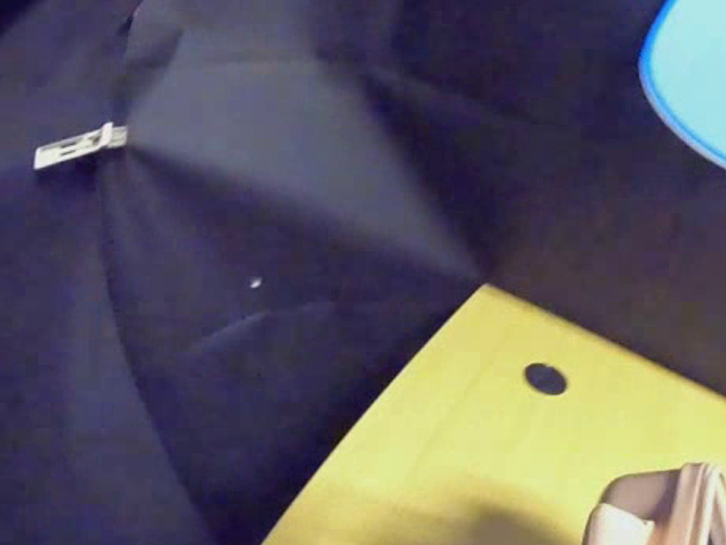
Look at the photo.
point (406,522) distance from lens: 38.2 cm
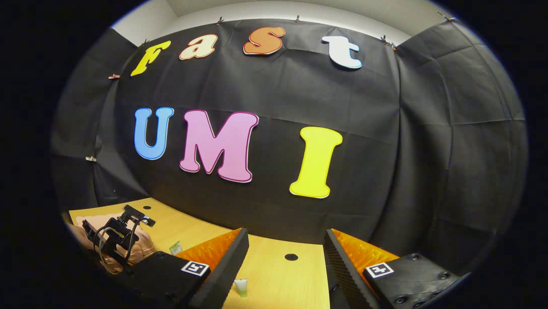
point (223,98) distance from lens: 63.3 cm
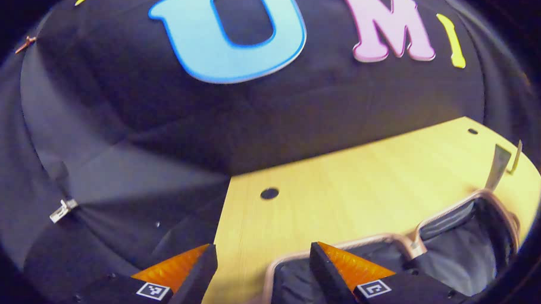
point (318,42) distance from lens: 35.8 cm
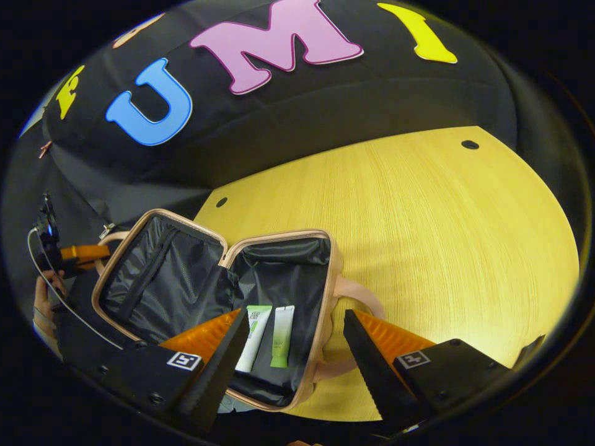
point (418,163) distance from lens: 40.8 cm
